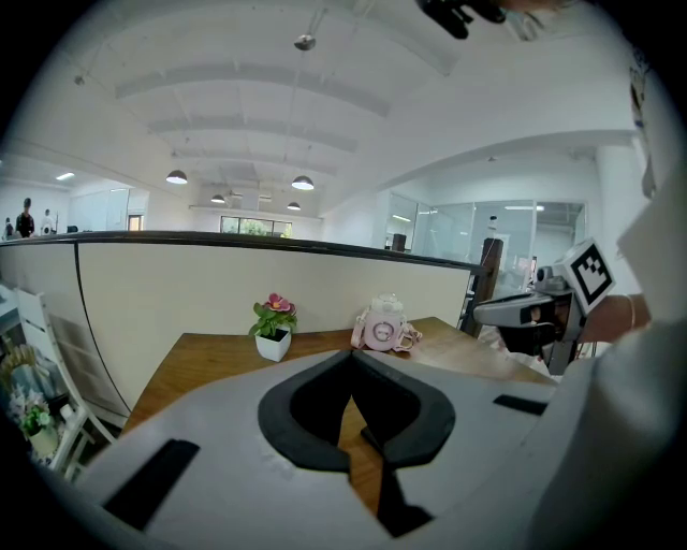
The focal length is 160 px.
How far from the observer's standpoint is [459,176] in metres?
2.784

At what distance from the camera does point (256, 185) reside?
14.515 ft

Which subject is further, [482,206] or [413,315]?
[482,206]

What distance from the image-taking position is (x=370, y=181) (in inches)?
114.48

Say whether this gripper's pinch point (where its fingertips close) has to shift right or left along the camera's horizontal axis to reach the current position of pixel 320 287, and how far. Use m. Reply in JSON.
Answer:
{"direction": "left", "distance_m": 0.087}

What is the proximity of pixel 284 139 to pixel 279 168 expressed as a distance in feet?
3.617

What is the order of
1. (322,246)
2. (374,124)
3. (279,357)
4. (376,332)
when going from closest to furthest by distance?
(279,357), (376,332), (322,246), (374,124)

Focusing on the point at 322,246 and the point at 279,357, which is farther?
the point at 322,246

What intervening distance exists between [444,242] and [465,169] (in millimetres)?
1694

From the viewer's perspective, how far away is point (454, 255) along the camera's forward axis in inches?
129.01

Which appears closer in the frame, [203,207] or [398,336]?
[398,336]

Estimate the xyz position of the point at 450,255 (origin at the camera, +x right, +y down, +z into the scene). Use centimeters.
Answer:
(239.3, -37.0, 336.1)

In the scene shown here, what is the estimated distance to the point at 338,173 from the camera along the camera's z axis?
4.075 meters

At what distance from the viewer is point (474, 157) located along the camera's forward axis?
3.956ft

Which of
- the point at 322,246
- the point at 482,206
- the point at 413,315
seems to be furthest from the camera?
the point at 482,206

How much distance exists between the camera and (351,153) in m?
3.343

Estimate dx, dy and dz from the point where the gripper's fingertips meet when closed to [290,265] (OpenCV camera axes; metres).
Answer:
(-0.164, -0.068, 0.322)

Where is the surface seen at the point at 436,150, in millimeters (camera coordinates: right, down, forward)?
(1082, -1457, 1538)

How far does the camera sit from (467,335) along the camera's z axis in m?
0.548

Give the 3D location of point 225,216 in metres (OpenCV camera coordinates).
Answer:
(-3.796, -1.719, 4.237)

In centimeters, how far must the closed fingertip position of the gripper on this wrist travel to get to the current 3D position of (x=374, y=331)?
33.0

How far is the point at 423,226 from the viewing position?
3820 millimetres

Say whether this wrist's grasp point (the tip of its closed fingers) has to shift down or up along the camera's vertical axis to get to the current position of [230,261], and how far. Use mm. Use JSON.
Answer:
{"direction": "up", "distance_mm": 78}

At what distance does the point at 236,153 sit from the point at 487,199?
5949 millimetres

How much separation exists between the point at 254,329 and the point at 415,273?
0.584 meters

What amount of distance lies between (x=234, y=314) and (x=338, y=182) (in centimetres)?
445.4

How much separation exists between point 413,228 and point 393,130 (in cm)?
224.2
